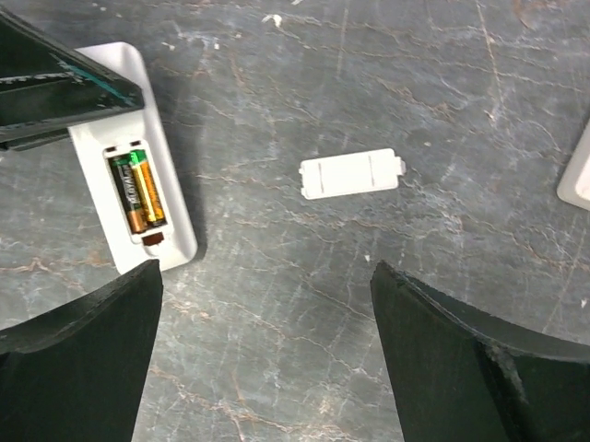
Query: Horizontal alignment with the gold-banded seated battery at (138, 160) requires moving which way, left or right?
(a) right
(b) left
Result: (b)
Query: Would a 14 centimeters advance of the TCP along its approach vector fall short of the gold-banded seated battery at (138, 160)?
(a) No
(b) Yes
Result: (a)
